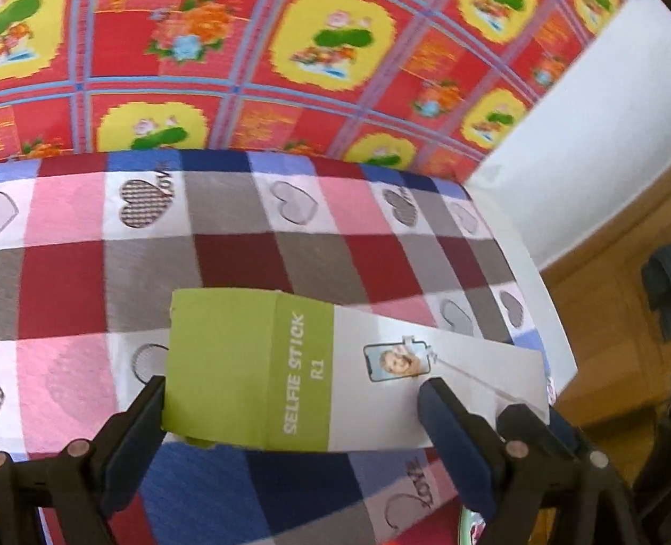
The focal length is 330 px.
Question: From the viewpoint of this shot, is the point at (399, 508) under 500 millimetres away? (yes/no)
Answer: yes

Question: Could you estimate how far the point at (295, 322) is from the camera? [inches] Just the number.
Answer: 4.5

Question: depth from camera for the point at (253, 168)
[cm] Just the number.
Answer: 32.0

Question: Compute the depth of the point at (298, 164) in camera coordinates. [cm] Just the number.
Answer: 35.6

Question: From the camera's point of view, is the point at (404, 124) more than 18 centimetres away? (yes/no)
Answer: yes

